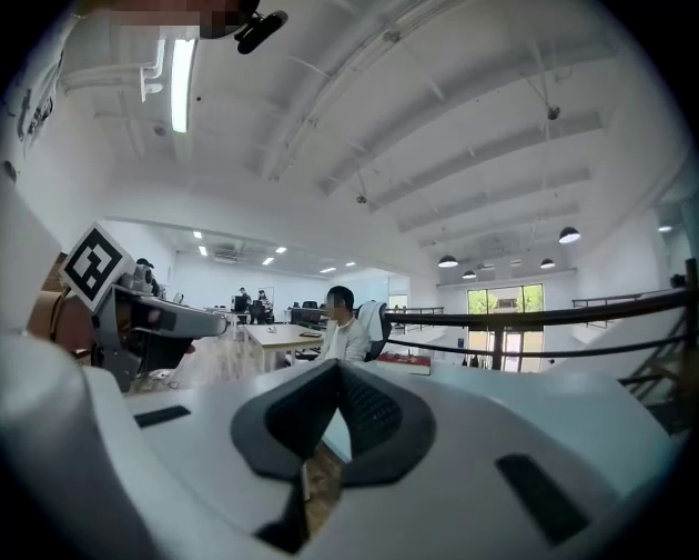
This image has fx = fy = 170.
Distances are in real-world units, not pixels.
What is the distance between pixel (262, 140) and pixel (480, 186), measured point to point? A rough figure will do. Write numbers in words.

four hundred sixty-two centimetres

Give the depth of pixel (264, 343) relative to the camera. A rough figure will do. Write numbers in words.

one hundred twenty centimetres

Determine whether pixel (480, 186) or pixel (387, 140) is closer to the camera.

pixel (387, 140)

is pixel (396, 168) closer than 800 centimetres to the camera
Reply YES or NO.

YES

